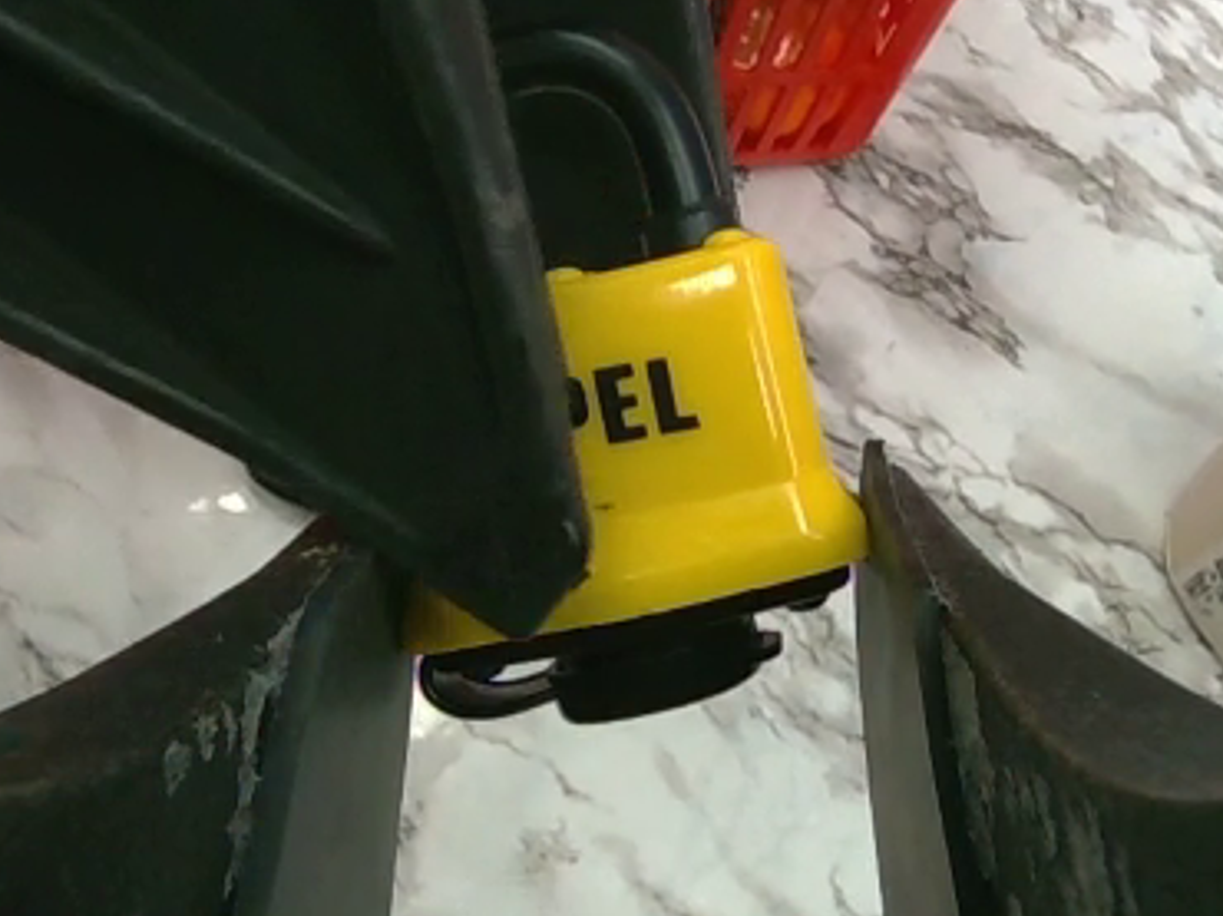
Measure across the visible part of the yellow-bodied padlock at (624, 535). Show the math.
Physical size ≈ 4.5 cm
Edges: (552, 272), (670, 703)
Size in the image = √((670 − 552)² + (703 − 272)²) = 447 px
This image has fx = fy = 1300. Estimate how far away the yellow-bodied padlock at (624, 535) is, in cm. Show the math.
Depth = focal length × physical size / size in the image = 1300 × 4.5 / 447 = 13.1 cm
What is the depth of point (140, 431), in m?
0.407
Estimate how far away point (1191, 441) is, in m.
0.465
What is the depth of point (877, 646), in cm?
11.9
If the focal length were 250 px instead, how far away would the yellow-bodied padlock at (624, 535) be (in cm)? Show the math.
Depth = focal length × physical size / size in the image = 250 × 4.5 / 447 = 2.5 cm
